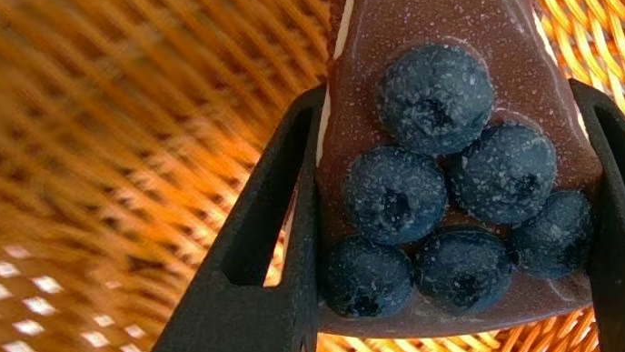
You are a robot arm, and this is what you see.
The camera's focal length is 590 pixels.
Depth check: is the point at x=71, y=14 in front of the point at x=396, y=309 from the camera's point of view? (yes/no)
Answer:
no
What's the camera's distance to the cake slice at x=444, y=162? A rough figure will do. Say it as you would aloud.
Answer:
eighty-nine millimetres
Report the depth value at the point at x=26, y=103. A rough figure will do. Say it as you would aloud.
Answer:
one hundred thirty-two millimetres
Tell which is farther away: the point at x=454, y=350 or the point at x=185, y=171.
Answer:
the point at x=454, y=350
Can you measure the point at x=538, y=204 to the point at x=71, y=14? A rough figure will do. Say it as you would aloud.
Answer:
one hundred three millimetres
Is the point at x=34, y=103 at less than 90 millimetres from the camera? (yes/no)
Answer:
no
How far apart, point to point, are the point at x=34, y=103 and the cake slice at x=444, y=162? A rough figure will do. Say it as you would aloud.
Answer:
ninety-one millimetres
